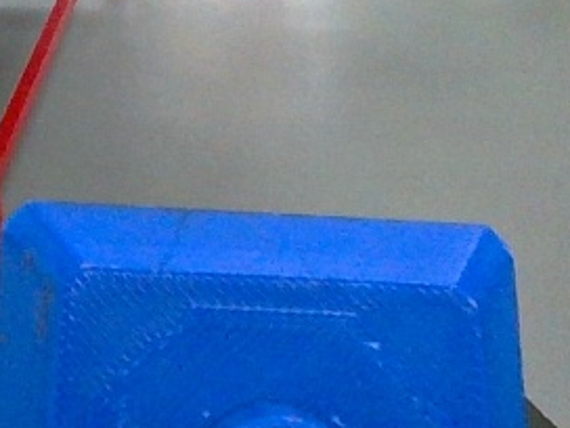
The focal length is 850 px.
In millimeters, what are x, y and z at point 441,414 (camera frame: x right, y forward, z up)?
(12, 69, -15)

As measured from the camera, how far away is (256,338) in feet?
0.219

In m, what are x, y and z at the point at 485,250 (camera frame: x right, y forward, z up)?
(0.016, 0.073, -0.003)

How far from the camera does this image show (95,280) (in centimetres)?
6.4

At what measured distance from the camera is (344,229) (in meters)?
0.074

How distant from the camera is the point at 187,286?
0.216 feet

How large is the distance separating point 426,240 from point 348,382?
1.4 centimetres

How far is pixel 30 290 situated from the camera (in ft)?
0.220

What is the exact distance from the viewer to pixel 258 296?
6.6cm

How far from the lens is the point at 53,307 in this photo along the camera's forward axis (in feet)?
0.210

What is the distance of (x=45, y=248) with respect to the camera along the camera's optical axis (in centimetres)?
6.7

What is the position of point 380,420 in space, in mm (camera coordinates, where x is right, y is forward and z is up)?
(7, 69, -16)

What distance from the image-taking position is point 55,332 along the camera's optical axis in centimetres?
6.4

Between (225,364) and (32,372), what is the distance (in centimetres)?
1.5

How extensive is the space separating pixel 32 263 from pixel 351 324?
2.6cm

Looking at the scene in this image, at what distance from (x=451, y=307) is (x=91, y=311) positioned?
0.028 meters
